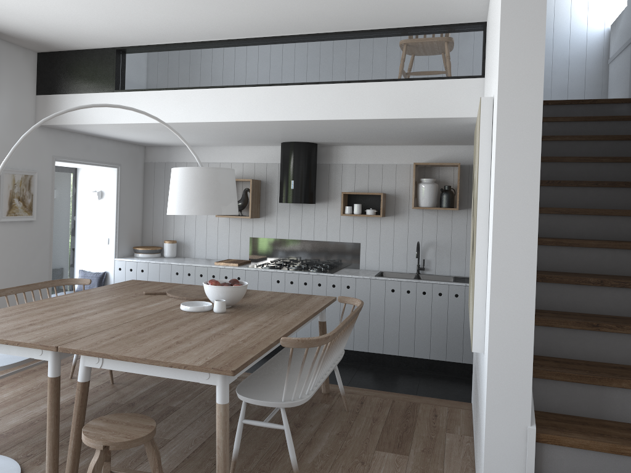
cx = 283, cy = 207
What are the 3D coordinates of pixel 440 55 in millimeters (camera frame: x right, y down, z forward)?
(1183, -1152, 4136)

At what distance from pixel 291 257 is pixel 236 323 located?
10.4 ft

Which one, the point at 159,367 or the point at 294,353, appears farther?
the point at 294,353

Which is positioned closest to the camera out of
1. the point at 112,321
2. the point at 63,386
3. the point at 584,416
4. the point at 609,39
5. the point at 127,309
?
the point at 584,416

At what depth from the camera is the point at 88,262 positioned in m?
6.63

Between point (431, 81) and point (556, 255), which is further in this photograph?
point (431, 81)

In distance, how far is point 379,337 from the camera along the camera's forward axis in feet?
18.1

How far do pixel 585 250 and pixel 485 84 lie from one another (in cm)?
133

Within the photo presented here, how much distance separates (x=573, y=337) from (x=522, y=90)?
1303mm

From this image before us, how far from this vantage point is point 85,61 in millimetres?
5044

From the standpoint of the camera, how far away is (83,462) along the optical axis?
3.04 metres

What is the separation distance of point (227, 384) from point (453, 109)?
2.66 meters

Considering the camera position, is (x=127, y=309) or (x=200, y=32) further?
(x=200, y=32)

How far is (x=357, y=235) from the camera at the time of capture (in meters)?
6.17

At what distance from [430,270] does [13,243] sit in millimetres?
4201

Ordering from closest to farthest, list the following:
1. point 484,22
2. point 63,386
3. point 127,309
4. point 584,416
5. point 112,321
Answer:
point 584,416 → point 112,321 → point 127,309 → point 484,22 → point 63,386

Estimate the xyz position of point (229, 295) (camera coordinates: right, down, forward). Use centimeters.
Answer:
(-36, 59, 364)

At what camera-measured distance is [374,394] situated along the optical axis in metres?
4.27

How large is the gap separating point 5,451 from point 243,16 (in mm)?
3226

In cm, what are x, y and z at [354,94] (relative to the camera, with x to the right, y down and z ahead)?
(54, -88, 426)

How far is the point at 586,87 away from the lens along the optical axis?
545cm

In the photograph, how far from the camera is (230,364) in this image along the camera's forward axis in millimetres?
2451

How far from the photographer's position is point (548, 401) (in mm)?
2495
